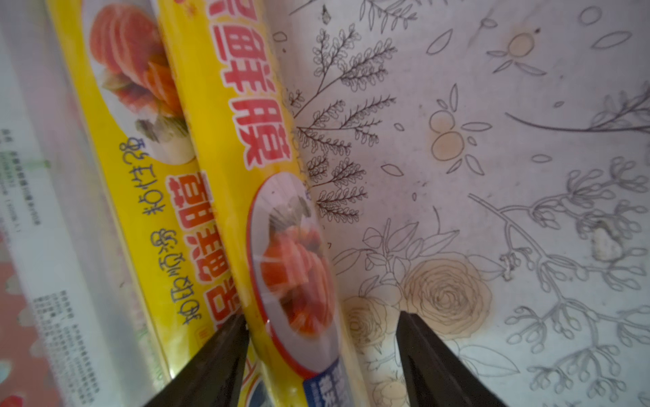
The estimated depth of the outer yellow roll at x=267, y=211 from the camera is 8 cm.
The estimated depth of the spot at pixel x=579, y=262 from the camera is 9 cm.
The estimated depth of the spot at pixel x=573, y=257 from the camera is 9 cm.
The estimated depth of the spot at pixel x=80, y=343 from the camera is 9 cm.
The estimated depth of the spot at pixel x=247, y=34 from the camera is 8 cm.
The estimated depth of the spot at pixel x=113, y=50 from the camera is 8 cm.
